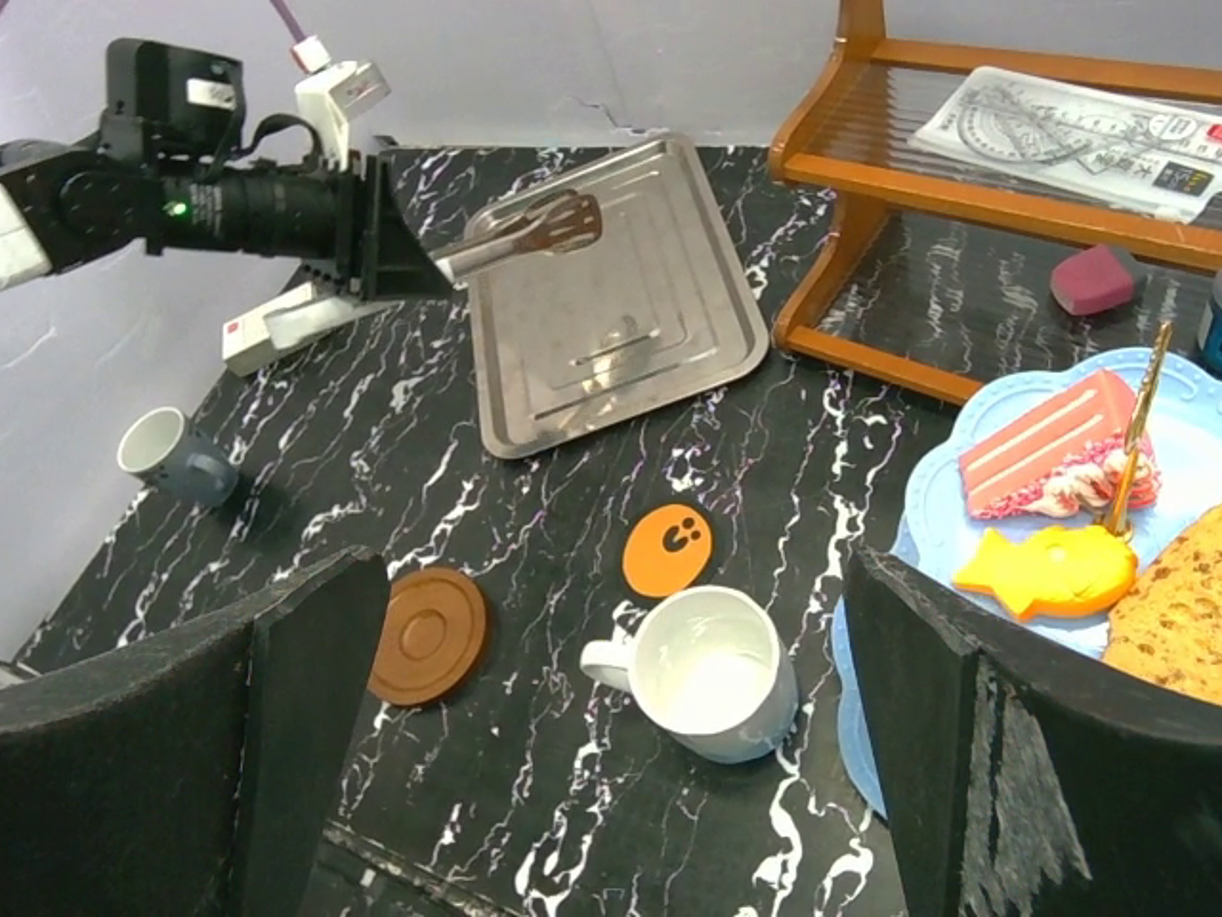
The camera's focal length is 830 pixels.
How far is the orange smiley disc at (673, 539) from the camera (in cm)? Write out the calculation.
Physical size ≈ 7.7 cm
Edge pixels: (641, 595), (694, 506)
Apparent size = √((694 − 641)² + (595 − 506)²) = 104 px
Distance = focal length × physical size / apparent size = 830 × 7.7 / 104 = 61.5 cm
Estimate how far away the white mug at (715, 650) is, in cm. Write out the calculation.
Physical size ≈ 8.8 cm
Edge pixels: (660, 725), (751, 602)
Apparent size = √((751 − 660)² + (725 − 602)²) = 153 px
Distance = focal length × physical size / apparent size = 830 × 8.8 / 153 = 47.7 cm
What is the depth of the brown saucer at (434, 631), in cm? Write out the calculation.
Physical size ≈ 10.3 cm
Edge pixels: (416, 704), (450, 570)
Apparent size = √((450 − 416)² + (704 − 570)²) = 138 px
Distance = focal length × physical size / apparent size = 830 × 10.3 / 138 = 61.9 cm
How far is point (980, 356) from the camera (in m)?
0.618
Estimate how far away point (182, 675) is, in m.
0.086
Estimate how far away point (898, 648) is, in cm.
11.9
